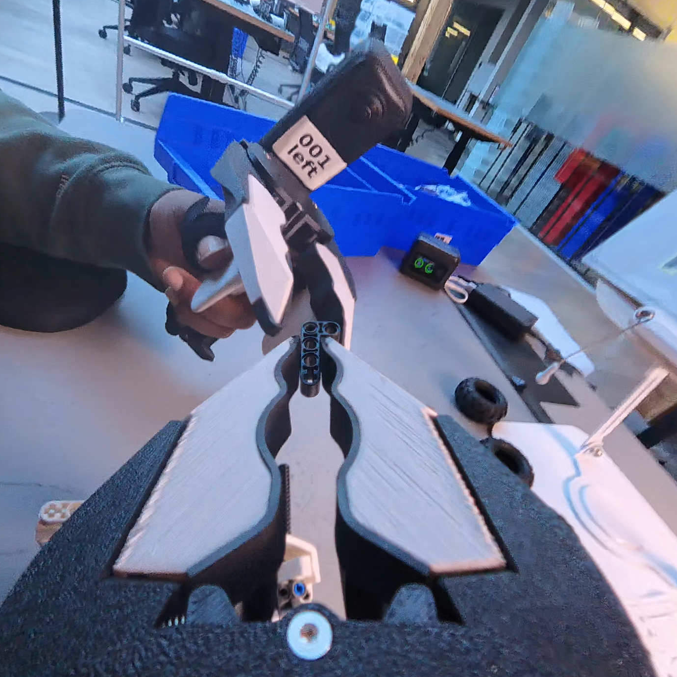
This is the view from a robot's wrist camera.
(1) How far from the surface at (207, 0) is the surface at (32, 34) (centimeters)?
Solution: approx 192.7 centimeters
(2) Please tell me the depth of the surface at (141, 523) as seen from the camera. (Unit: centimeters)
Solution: 6.5 centimeters, roughly.
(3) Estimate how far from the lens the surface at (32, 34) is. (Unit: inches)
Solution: Estimated at 124.4 inches.
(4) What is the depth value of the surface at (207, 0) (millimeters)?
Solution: I'd say 2300 millimeters.
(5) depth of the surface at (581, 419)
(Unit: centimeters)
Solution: 52.1 centimeters, roughly.
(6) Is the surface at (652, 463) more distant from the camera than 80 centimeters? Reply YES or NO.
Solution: NO
